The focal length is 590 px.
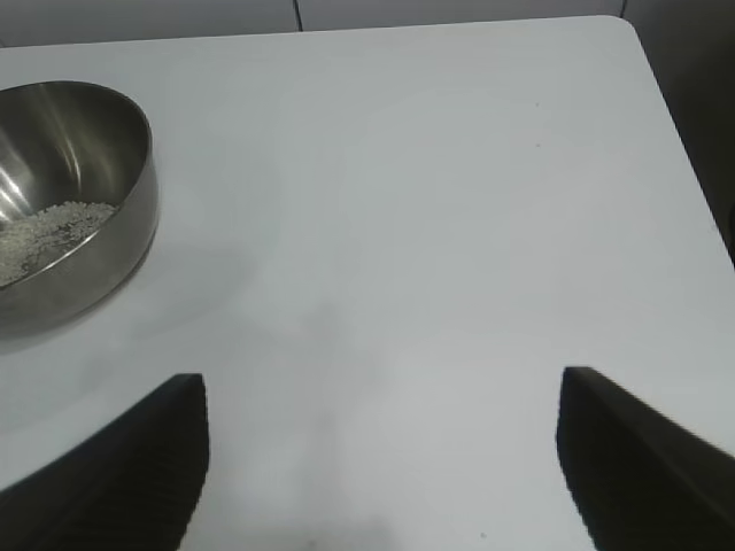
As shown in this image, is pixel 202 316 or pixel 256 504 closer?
pixel 256 504

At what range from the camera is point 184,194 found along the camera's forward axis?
1.587 ft

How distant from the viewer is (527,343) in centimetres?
37.8

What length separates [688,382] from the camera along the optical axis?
356mm

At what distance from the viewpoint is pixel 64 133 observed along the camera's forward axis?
45.9cm

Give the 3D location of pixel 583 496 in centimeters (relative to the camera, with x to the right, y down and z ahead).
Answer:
(4.0, 4.4, 11.1)

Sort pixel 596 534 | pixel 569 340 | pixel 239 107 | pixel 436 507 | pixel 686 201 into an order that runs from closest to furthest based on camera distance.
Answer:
pixel 596 534 < pixel 436 507 < pixel 569 340 < pixel 686 201 < pixel 239 107

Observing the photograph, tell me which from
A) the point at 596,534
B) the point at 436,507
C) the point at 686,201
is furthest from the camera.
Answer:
the point at 686,201

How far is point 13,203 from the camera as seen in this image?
0.459m

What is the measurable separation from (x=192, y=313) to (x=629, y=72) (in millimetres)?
453

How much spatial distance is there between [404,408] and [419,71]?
1.182 feet

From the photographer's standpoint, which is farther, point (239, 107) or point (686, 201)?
point (239, 107)

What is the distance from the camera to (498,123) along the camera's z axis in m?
0.523

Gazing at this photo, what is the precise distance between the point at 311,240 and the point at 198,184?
0.392ft

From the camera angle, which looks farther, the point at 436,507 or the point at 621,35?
the point at 621,35

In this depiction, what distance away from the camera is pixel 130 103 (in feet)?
1.372

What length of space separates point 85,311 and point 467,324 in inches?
10.29

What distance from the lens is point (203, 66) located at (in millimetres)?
610

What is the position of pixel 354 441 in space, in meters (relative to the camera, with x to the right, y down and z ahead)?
(-0.010, 0.103, 0.340)

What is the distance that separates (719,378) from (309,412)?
24.6cm

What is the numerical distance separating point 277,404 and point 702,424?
0.807 feet

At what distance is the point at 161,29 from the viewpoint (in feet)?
2.298

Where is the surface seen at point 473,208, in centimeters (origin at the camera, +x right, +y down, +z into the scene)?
(8.0, -4.2, 45.7)
